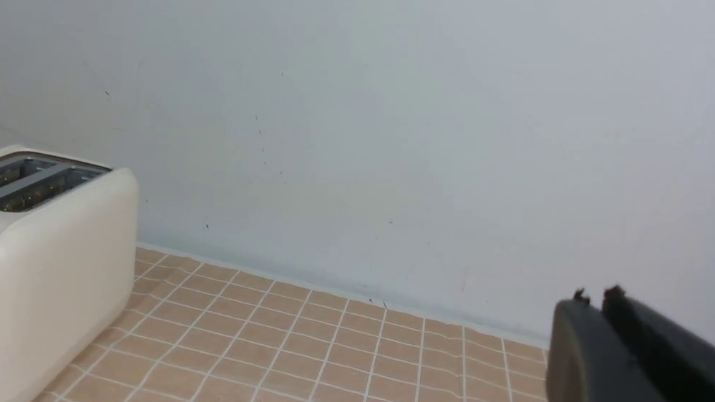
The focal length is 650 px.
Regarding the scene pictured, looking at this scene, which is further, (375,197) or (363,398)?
(375,197)

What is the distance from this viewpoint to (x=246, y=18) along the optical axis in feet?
2.549

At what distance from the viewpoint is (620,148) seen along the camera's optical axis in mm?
761

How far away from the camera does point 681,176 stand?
76.1 centimetres

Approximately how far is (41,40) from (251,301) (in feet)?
1.414

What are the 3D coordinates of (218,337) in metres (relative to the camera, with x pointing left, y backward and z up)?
(0.148, -0.694, -0.147)

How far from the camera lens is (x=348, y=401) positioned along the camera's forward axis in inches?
24.78

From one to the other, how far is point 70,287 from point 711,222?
691 millimetres

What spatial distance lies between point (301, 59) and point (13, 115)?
404 millimetres

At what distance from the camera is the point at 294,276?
2.834 feet

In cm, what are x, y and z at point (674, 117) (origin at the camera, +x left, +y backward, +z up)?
(-35.8, -74.5, 9.4)

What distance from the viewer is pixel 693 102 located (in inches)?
29.05

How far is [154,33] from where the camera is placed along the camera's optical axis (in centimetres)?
79.9

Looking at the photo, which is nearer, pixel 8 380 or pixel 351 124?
pixel 8 380

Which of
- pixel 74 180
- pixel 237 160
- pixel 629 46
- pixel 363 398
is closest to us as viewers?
pixel 74 180

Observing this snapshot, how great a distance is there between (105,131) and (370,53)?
365 mm

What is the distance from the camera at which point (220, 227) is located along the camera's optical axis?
2.822ft

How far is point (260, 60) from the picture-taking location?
78.9cm

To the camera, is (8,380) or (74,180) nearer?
(8,380)

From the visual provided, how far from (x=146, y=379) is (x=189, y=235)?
0.973ft

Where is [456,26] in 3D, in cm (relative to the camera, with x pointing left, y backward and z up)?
(-11.4, -74.6, 20.1)

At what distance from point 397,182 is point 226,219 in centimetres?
23.3

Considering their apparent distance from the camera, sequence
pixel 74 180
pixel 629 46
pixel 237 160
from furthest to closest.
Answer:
pixel 237 160, pixel 629 46, pixel 74 180
